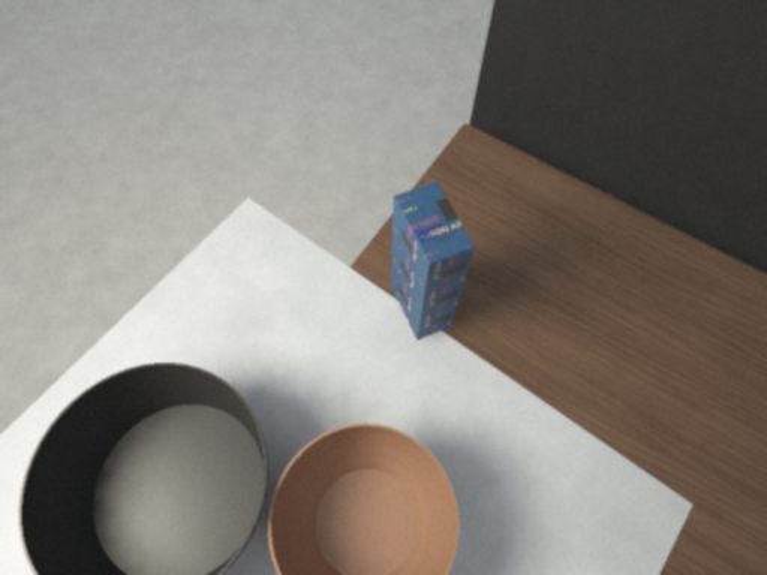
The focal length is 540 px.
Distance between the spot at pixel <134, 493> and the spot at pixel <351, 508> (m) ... 0.20
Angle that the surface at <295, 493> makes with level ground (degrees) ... 68
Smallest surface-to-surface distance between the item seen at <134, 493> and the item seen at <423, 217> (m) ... 0.17
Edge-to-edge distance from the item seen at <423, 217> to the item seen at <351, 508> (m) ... 0.11
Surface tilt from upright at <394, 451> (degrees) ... 24
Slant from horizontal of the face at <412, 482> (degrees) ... 54
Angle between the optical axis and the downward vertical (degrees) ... 25
